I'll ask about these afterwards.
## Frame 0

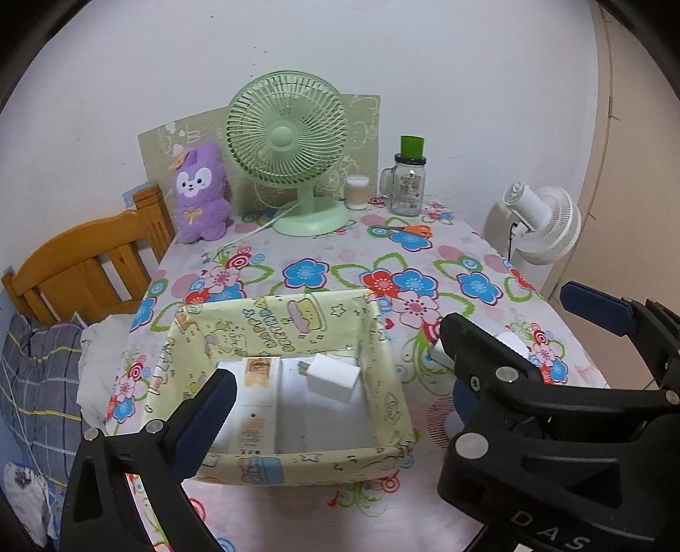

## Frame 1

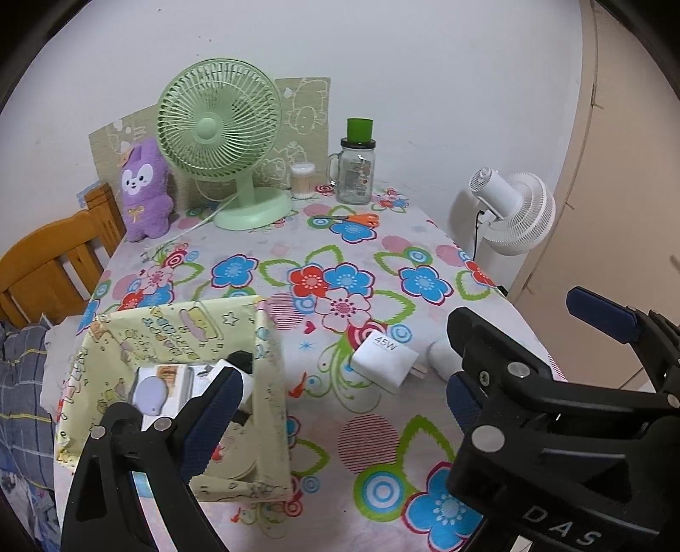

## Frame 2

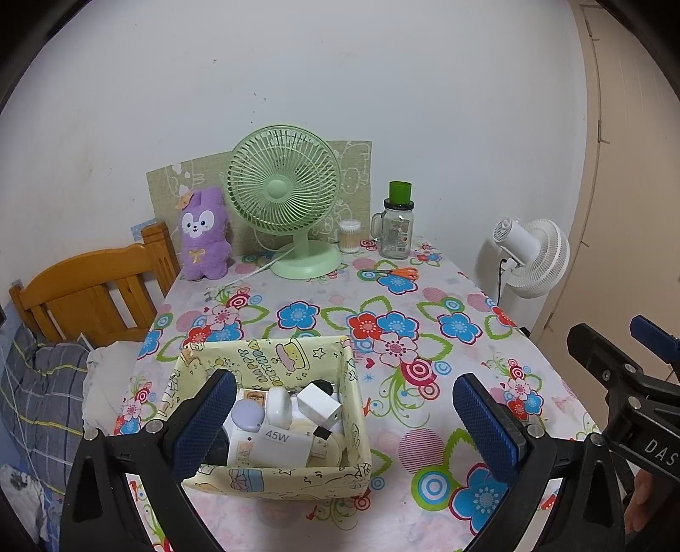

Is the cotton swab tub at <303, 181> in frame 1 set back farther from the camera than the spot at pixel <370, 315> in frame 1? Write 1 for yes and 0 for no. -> 1
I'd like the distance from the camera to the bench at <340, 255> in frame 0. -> 45.8 centimetres
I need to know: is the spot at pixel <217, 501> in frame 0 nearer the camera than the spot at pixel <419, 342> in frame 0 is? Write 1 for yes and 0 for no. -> 1
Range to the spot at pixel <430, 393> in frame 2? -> 32.1 centimetres
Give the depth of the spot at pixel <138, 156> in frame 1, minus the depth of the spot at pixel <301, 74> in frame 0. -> 8.7 centimetres
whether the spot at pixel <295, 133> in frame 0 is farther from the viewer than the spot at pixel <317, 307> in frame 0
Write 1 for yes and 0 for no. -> 1
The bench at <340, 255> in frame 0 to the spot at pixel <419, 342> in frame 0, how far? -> 21.8 centimetres
